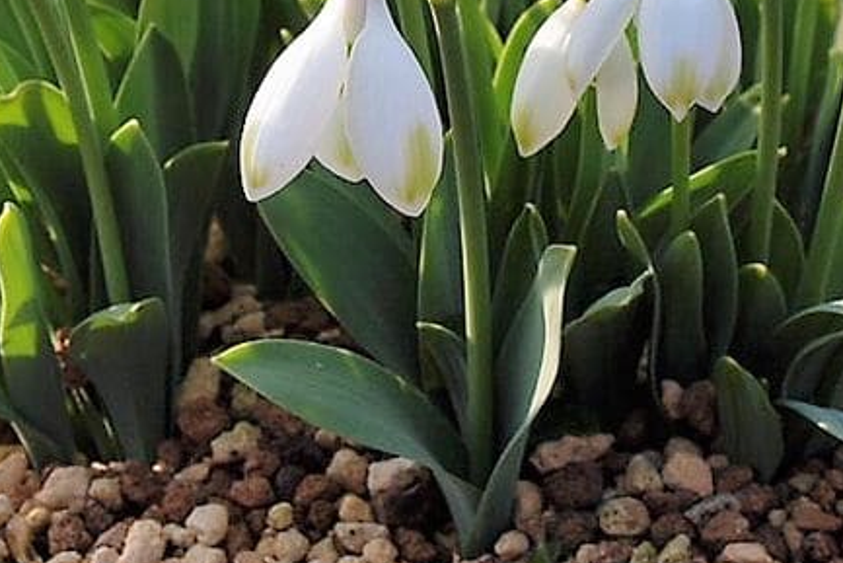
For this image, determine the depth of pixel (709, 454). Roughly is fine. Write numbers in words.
twenty-three inches
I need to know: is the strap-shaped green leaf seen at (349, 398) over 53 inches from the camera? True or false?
false
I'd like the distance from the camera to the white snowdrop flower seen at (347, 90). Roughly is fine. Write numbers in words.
nineteen inches
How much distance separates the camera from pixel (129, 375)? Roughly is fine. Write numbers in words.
twenty-two inches
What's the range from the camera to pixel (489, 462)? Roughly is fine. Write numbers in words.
twenty-two inches
